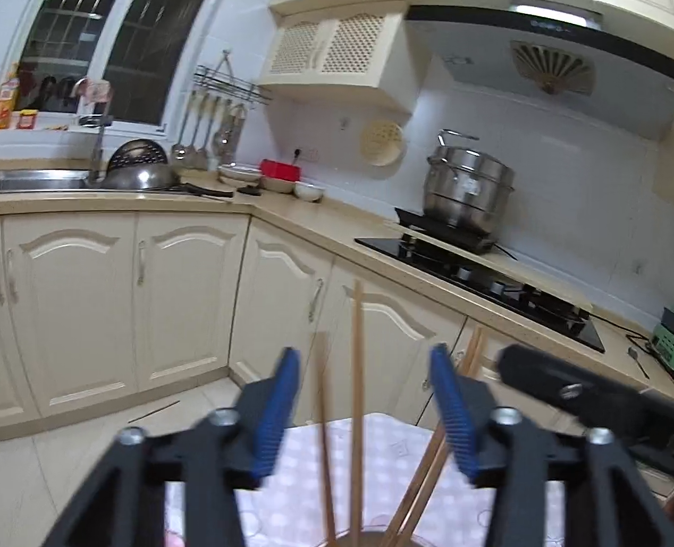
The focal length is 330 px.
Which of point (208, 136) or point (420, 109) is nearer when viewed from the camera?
point (420, 109)

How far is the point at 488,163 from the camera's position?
2.843 ft

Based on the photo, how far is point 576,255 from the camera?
98.8 centimetres

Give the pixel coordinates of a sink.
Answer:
[36, 181]

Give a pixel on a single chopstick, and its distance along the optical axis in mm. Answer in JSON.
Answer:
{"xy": [153, 412], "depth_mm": 1040}

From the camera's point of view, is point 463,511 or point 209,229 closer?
point 463,511

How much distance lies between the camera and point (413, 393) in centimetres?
82.0

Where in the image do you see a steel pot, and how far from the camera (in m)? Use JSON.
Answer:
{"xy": [467, 193], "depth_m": 0.893}

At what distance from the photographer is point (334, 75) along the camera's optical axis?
3.921ft

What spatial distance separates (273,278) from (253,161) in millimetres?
918

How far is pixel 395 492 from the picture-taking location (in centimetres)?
27.6

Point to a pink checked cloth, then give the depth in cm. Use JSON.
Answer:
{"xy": [398, 453], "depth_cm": 33.0}

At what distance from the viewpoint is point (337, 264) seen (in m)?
0.938

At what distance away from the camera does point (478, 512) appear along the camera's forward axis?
0.252 metres

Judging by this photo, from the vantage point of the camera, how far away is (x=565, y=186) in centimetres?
98.7

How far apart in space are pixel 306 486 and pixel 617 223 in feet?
4.213

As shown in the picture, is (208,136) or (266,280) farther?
(208,136)

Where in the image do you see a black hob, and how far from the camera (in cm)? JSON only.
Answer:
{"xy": [488, 283], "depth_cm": 78.7}

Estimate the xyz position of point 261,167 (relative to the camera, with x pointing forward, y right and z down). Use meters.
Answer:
(1.663, -0.413, -0.568)

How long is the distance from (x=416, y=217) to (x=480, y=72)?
2.325 feet

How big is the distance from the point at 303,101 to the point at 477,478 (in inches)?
74.84

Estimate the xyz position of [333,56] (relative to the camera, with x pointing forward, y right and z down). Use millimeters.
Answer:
(1191, -36, -936)
